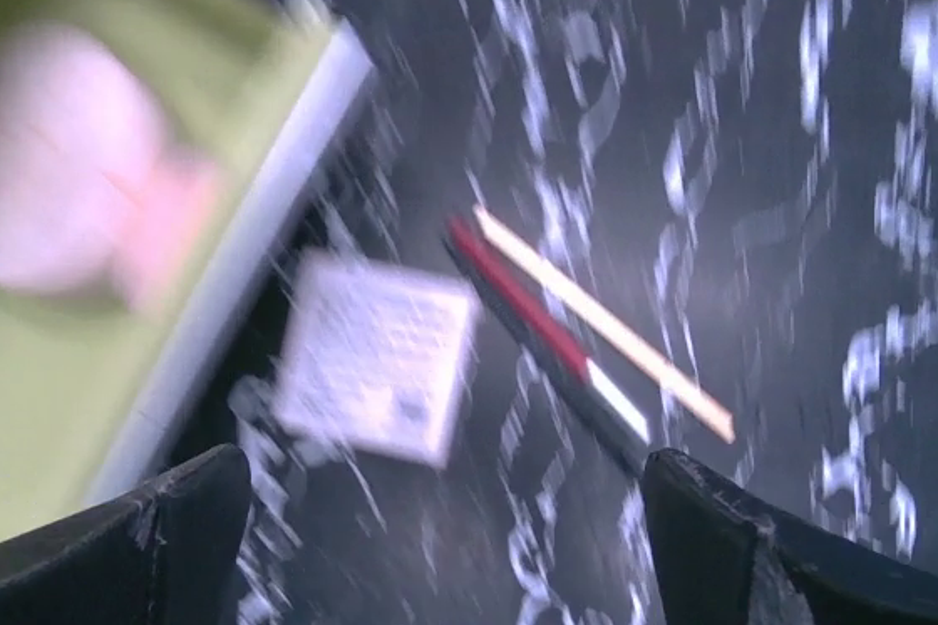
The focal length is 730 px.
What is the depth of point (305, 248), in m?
0.348
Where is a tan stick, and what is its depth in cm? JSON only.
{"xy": [600, 324], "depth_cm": 34.2}
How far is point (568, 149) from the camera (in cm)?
34.3
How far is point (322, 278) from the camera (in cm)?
34.5
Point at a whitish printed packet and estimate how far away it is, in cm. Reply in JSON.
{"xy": [377, 359], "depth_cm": 33.8}
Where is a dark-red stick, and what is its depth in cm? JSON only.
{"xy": [531, 305], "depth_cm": 33.9}
